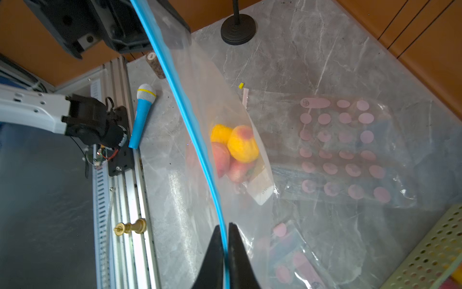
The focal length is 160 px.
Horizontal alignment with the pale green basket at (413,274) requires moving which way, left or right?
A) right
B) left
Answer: A
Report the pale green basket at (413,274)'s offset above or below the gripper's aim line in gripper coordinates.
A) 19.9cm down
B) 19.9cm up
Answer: A
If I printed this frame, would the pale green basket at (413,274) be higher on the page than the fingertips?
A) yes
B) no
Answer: B
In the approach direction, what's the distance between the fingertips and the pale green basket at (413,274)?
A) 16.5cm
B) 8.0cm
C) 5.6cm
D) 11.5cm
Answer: B
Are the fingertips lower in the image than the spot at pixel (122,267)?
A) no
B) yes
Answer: A
